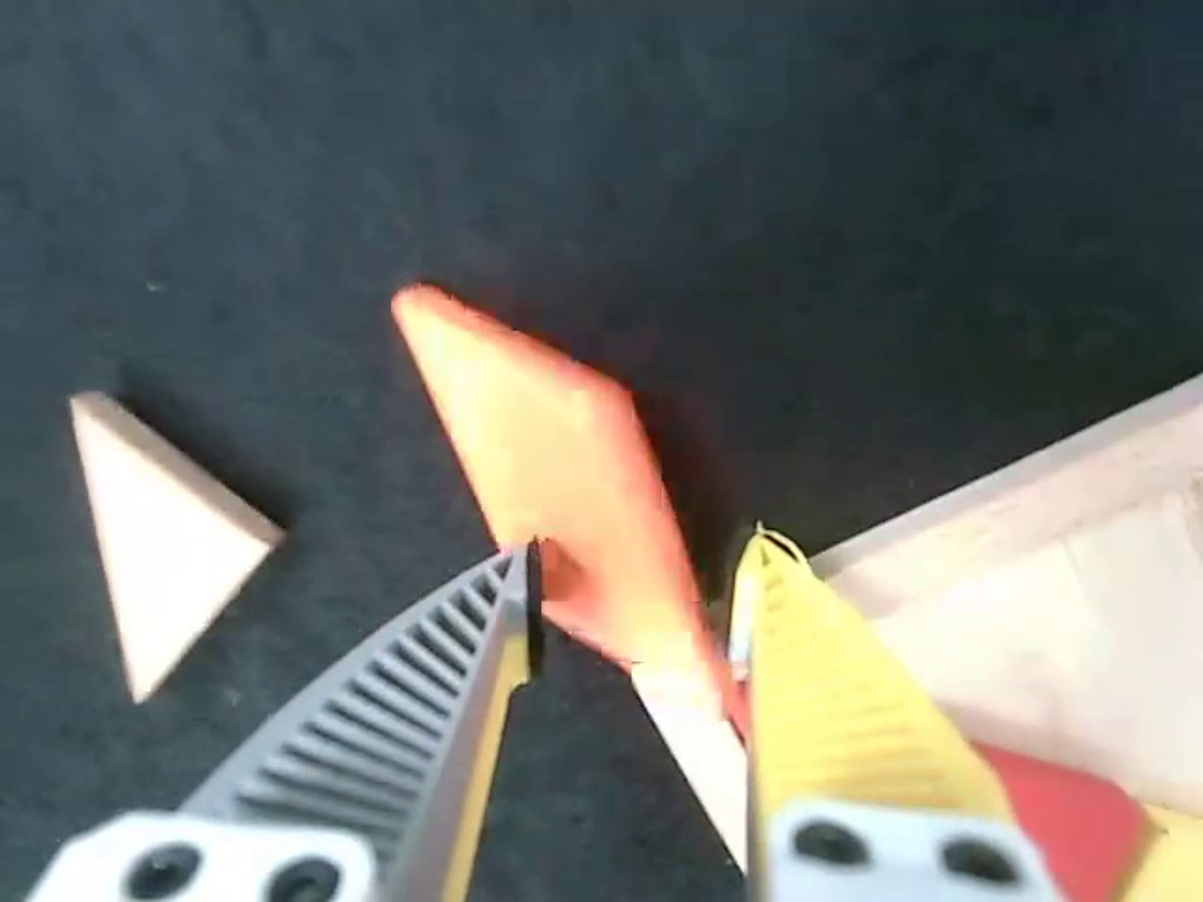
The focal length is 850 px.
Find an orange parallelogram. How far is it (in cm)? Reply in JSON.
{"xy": [555, 480], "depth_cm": 11.9}
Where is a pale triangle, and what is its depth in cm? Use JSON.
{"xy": [160, 536], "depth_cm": 12.0}
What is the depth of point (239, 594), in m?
0.129
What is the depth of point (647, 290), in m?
0.116
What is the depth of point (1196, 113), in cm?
10.8
